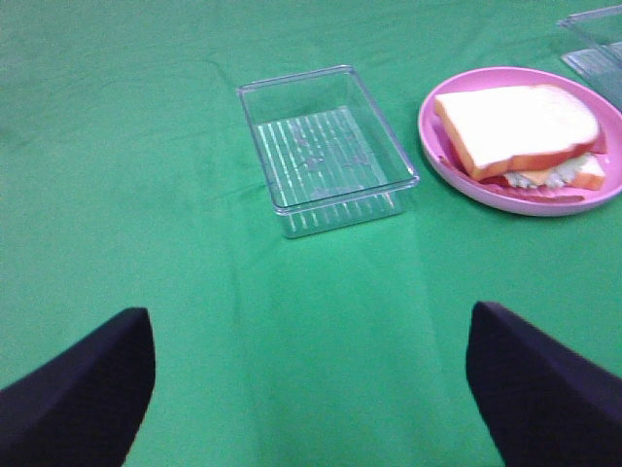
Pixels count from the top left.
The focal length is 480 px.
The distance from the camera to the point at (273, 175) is 498 millimeters.
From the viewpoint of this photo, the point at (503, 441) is 104 millimeters away.
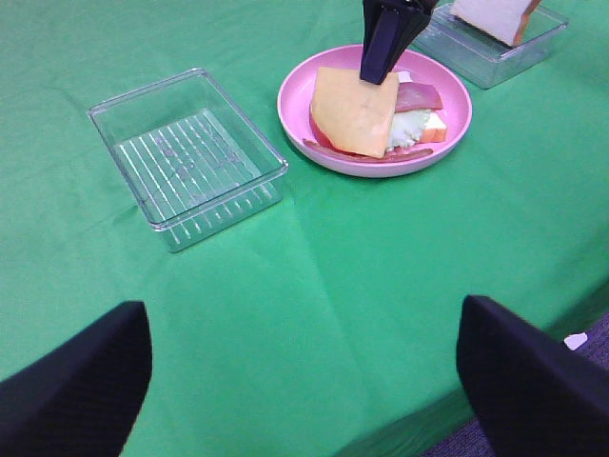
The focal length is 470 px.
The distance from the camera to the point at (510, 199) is 461 millimeters.
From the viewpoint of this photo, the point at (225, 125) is 526 millimeters away.
